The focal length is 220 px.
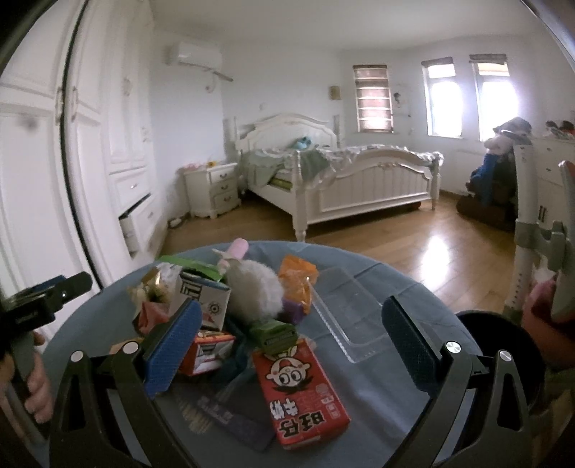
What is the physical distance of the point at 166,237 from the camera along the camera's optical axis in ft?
6.74

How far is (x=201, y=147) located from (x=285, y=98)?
159.1 centimetres

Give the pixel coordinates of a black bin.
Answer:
[484, 329]

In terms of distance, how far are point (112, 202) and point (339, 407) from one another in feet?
3.75

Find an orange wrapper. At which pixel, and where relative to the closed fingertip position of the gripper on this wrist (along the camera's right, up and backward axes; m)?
(298, 277), offset (0.010, -0.008, -0.136)

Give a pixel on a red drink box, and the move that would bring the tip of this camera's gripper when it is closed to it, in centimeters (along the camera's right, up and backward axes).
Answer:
(302,389), offset (0.9, -7.2, -0.7)

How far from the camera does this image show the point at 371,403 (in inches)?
5.13

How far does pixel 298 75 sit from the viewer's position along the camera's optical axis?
298.2 cm

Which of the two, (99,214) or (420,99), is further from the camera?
(420,99)

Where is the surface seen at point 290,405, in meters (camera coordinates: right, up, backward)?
(0.001, -0.115, -0.124)

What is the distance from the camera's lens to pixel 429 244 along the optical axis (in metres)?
1.53

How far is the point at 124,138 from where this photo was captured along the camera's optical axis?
1.01 metres

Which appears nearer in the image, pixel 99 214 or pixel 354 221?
pixel 99 214

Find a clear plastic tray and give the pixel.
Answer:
(349, 317)

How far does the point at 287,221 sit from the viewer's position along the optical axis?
217.1cm

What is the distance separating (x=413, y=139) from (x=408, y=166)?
1872 millimetres

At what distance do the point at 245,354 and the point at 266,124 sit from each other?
3437 mm

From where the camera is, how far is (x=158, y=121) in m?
1.94

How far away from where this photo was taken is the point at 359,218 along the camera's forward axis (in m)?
2.14

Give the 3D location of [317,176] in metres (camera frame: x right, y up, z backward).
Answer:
(0.200, 0.439, -1.481)

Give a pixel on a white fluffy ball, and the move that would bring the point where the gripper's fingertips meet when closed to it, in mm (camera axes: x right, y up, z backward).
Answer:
(256, 288), offset (-30, -6, -64)
